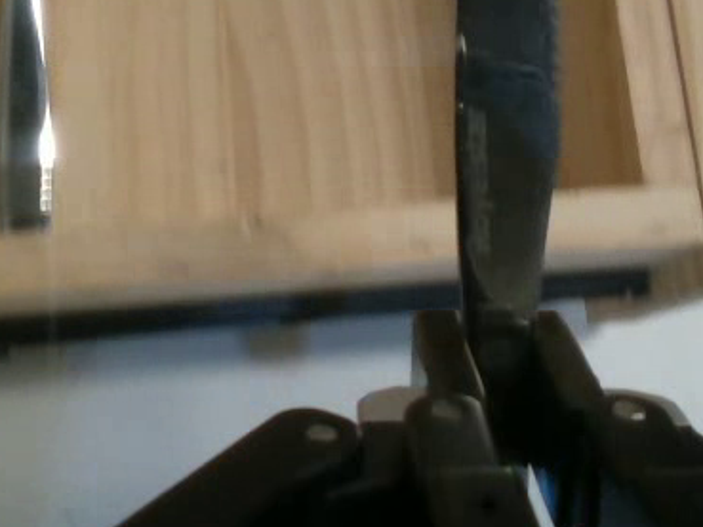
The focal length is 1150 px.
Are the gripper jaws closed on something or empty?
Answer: They're closed on a long, flat metallic-looking item.
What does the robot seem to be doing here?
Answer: It seems to be moving a piece of dark, shiny cutlery into or out of a wooden tray.
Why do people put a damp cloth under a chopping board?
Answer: It stops the board from sliding around while you cut.
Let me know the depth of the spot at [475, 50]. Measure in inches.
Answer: about 6.6 inches
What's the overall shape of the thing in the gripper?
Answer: Long, flat and narrow
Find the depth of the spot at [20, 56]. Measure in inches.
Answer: about 15.0 inches
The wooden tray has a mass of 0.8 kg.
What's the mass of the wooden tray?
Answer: The wooden tray's mass is 0.8 kg.
